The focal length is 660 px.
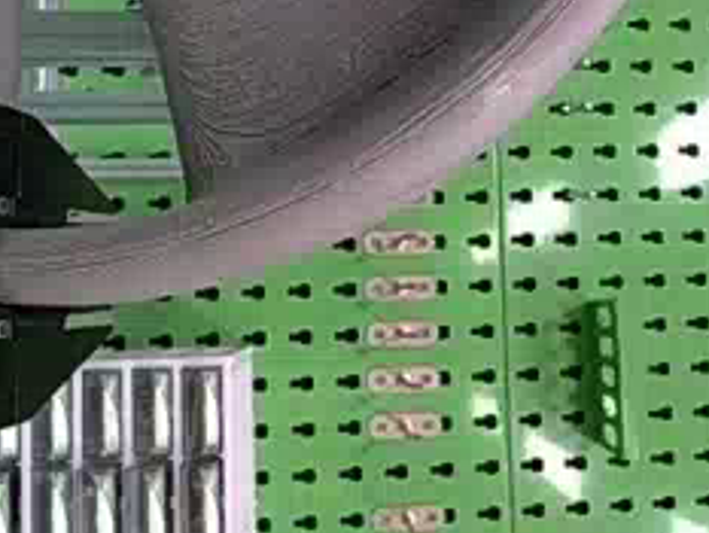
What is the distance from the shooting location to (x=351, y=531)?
0.697 m

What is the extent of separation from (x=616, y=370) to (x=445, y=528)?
247mm

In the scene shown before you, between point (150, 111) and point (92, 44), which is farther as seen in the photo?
point (150, 111)

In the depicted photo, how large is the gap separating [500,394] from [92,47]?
1.768 feet

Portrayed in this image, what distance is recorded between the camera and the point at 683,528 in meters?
0.706

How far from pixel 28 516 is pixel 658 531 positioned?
62.9 centimetres

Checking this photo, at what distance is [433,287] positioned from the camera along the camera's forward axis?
0.718 meters

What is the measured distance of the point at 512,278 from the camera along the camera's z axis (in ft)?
2.371

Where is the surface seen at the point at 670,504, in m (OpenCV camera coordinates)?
(0.355, 0.267, 0.718)

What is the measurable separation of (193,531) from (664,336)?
0.532 m

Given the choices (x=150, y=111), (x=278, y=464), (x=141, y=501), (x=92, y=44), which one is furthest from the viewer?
(x=278, y=464)

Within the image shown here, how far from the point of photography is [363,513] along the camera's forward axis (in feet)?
2.293

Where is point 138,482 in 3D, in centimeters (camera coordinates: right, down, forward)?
(-17.7, 17.8, 54.4)

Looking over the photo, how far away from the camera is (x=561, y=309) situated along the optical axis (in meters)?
0.722

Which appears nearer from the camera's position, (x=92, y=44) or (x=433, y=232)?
(x=92, y=44)

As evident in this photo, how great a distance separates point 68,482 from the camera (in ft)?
1.793

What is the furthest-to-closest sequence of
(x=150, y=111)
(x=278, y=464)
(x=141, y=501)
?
1. (x=278, y=464)
2. (x=141, y=501)
3. (x=150, y=111)

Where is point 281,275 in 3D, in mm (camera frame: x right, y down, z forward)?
(-79, 10, 718)

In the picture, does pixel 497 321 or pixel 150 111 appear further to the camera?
pixel 497 321

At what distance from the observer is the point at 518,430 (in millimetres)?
709

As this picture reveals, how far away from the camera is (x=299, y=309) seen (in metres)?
0.713

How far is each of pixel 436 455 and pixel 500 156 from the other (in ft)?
1.103

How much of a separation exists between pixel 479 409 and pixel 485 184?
0.814 ft
